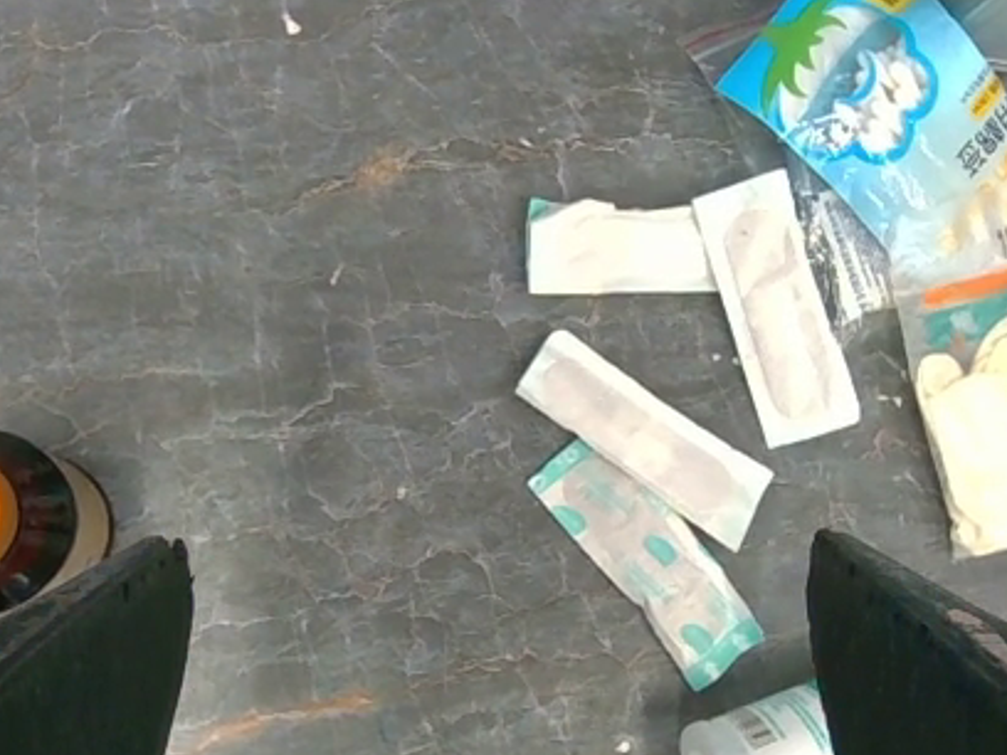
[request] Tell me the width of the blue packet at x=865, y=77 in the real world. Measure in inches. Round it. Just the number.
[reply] 4
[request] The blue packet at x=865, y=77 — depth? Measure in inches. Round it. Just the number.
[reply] 14
